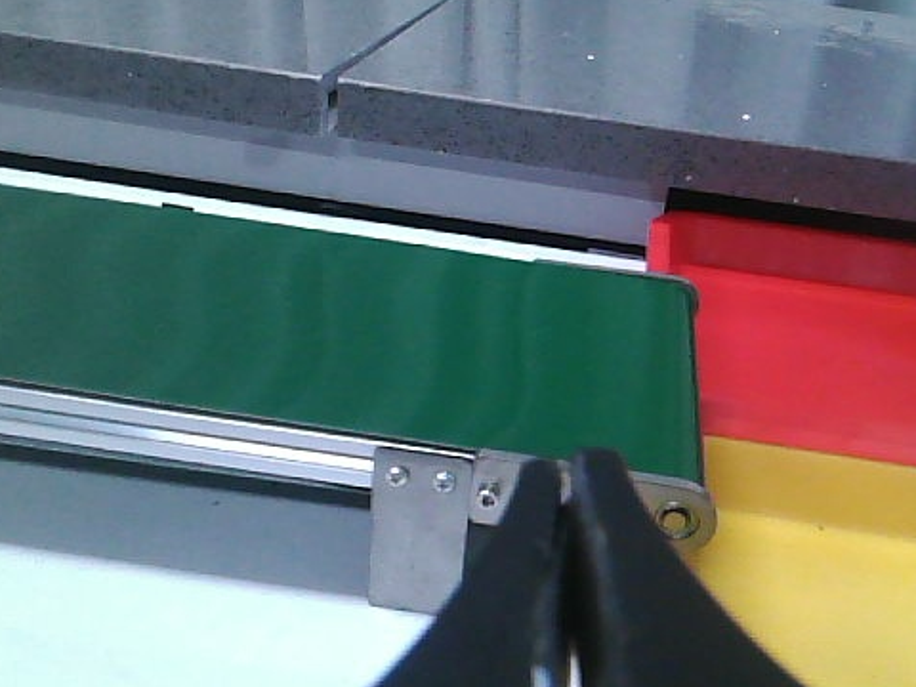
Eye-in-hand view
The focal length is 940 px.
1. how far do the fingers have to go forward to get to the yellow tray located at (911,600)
Approximately 20.1 centimeters.
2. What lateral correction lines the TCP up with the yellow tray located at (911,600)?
13.1 centimeters right.
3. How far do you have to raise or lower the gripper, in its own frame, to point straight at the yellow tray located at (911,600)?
17.6 centimeters down.
